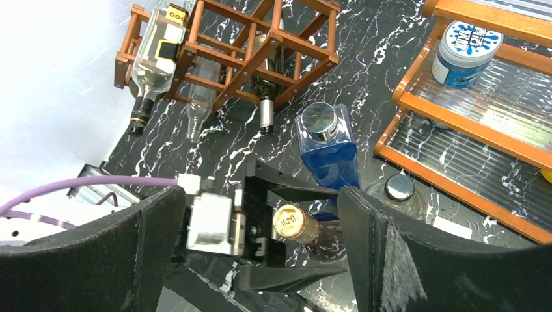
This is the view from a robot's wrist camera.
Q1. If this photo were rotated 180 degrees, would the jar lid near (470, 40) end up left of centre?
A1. yes

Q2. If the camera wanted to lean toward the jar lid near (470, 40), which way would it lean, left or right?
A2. right

